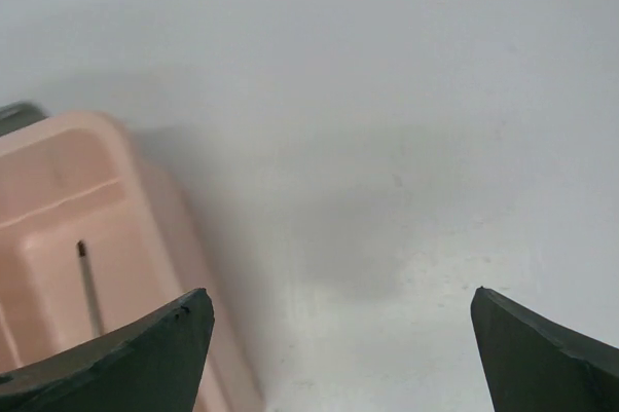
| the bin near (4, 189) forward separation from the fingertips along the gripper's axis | 16.0 cm |
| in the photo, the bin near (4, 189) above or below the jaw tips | above |
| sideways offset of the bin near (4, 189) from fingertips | left: 25.6 cm |
